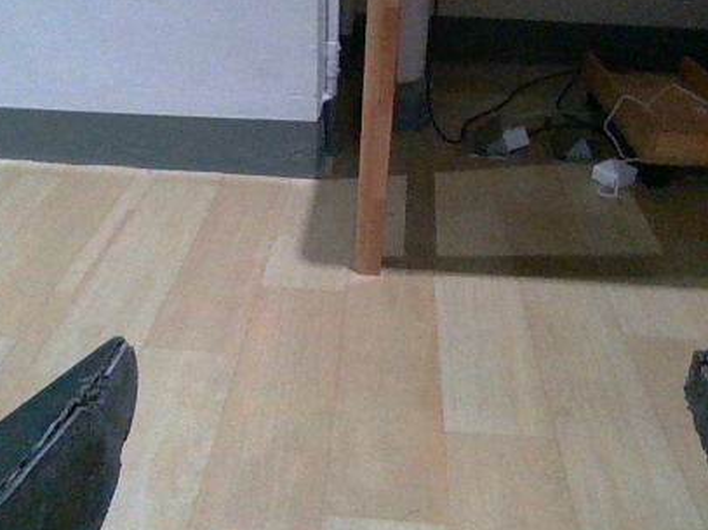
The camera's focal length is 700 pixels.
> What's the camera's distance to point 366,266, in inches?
~39.1 inches
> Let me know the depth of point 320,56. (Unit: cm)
~109.2 centimeters
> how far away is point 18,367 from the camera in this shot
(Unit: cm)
~82.4 centimeters
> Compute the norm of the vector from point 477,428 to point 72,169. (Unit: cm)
~83.4 centimeters
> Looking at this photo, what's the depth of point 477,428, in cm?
~78.0 centimeters
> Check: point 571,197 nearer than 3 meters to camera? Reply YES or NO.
YES
